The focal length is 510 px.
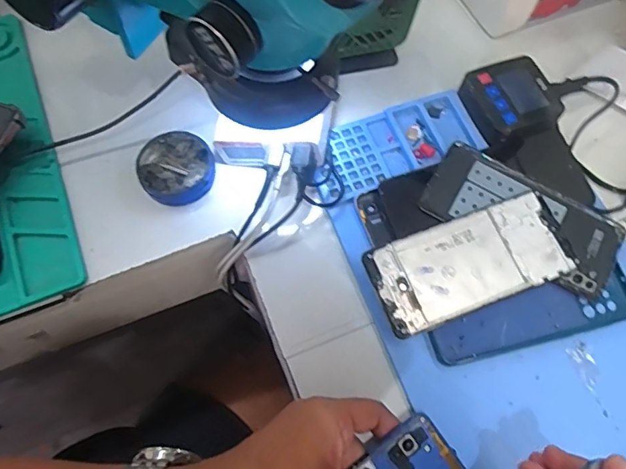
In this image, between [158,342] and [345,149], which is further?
[158,342]

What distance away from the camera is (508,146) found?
42.6 centimetres

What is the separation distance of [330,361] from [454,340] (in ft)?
0.307

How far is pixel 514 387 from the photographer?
0.365 metres

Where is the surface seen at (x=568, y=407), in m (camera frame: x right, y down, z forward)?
(0.183, 0.123, 0.360)

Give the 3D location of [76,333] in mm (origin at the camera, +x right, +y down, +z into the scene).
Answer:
(-219, 91, 476)

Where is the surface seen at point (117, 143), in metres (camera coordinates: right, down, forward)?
(-0.173, -0.081, 0.458)

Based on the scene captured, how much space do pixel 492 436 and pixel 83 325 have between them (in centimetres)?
35.6

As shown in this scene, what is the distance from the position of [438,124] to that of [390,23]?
97mm

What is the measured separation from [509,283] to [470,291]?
0.031 metres

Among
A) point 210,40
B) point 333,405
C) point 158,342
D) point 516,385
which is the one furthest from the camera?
point 158,342

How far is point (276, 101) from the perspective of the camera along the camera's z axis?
0.347 m

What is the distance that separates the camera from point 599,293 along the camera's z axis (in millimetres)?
389

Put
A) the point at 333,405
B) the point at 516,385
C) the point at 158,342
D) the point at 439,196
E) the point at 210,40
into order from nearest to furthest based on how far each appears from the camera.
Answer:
the point at 210,40
the point at 333,405
the point at 516,385
the point at 439,196
the point at 158,342

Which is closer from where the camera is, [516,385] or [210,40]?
[210,40]

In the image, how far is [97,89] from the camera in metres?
0.533

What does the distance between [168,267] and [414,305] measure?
0.204 metres

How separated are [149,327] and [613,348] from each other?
96.8 centimetres

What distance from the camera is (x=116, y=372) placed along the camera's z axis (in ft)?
3.617

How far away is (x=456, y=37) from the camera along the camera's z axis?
503mm

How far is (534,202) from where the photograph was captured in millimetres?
404

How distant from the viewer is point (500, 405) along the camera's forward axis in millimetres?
360

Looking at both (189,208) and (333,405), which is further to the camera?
(189,208)
